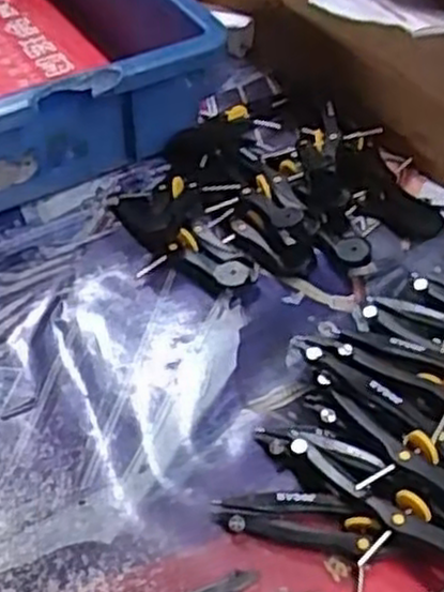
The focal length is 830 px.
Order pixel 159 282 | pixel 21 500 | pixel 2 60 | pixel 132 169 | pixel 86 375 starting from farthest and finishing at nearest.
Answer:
pixel 2 60 > pixel 132 169 > pixel 159 282 > pixel 86 375 > pixel 21 500

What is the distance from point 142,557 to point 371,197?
0.256 meters

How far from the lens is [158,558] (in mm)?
355

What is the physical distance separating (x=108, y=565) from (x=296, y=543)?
8.3 centimetres

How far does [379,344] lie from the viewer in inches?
15.66

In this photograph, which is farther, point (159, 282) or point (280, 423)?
point (159, 282)

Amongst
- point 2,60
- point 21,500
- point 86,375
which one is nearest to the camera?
point 21,500

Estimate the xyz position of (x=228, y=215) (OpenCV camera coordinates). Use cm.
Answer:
(0.4, -4.6, 48.7)

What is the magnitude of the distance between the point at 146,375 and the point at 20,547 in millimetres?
106

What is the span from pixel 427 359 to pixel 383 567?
99 millimetres

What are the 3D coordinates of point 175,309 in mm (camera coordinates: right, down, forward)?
(-25, 8, 455)

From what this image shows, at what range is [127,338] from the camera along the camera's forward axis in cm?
44.0

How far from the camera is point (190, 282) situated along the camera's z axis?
0.469 metres

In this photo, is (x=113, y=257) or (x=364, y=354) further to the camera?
(x=113, y=257)

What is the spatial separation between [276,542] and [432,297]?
0.157m

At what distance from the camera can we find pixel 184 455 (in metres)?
0.392

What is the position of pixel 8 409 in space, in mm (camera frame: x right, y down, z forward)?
(-105, 56, 407)

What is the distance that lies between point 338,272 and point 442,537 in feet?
0.577

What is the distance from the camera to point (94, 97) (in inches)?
18.57

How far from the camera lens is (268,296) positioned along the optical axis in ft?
1.510

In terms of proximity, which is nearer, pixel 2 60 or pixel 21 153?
pixel 21 153

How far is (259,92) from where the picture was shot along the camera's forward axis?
585 millimetres

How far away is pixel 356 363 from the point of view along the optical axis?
1.289ft
